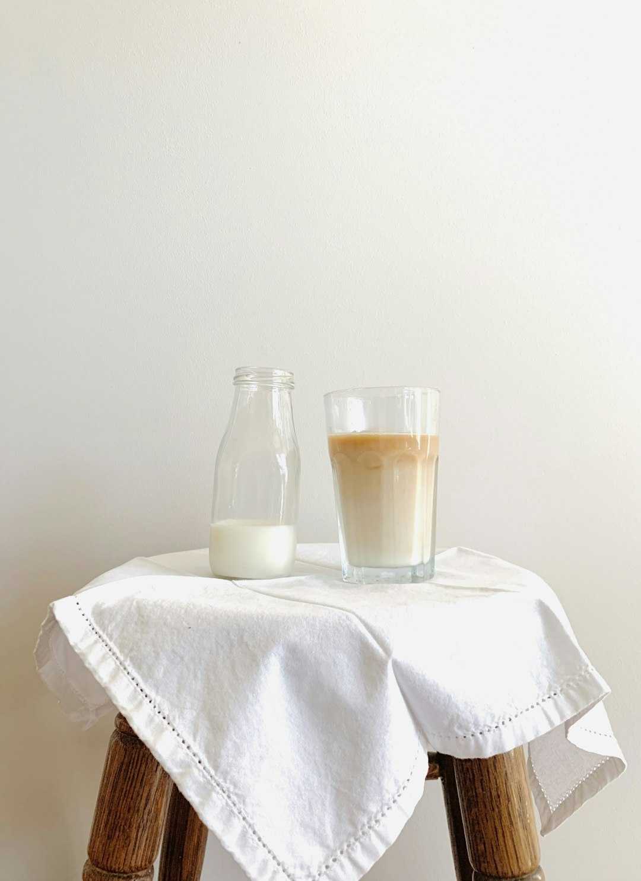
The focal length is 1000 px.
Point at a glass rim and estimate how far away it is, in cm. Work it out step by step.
Position in the image: (380, 389)
Endpoints: (323, 395), (440, 389)
Span in pixels = √((440 - 323)² + (395 - 389)²) = 117 px
Actual span ≈ 8.3 cm
Distance = focal length × actual span / span in pixels = 1000 × 8.3 / 117 = 70.9 cm
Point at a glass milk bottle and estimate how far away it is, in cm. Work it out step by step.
Position in the image: (257, 480)
Endpoints: (248, 577), (266, 367)
Span in pixels = √((266 - 248)² + (577 - 367)²) = 211 px
Actual span ≈ 15.8 cm
Distance = focal length × actual span / span in pixels = 1000 × 15.8 / 211 = 74.9 cm
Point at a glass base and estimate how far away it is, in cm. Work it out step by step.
Position in the image: (388, 573)
Endpoints: (342, 575), (433, 573)
Span in pixels = √((433 - 342)² + (575 - 573)²) = 91 px
Actual span ≈ 6.5 cm
Distance = focal length × actual span / span in pixels = 1000 × 6.5 / 91 = 71.4 cm
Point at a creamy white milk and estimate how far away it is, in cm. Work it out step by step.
Position in the image: (252, 548)
Endpoints: (209, 548), (295, 549)
Span in pixels = √((295 - 209)² + (549 - 548)²) = 86 px
Actual span ≈ 6.1 cm
Distance = focal length × actual span / span in pixels = 1000 × 6.1 / 86 = 70.9 cm
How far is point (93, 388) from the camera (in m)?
0.946
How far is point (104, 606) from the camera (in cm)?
62.7
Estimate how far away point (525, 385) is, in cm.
95.4
